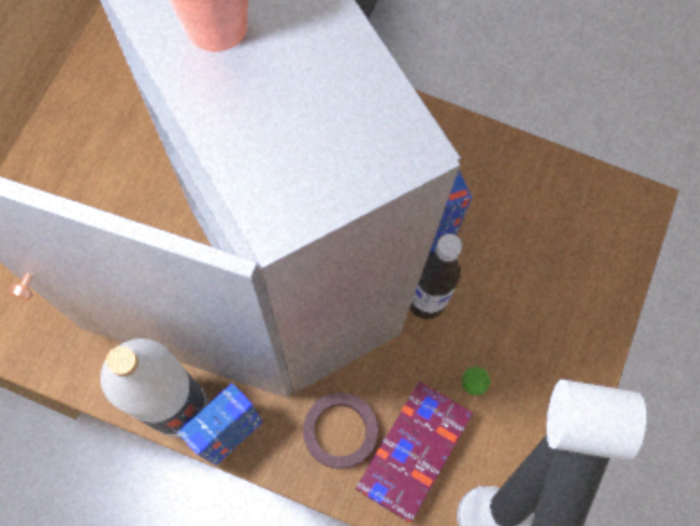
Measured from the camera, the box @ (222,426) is nine hundred ten millimetres away.
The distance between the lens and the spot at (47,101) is one thousand two hundred forty-six millimetres.
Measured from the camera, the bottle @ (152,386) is eight hundred twenty-four millimetres away.
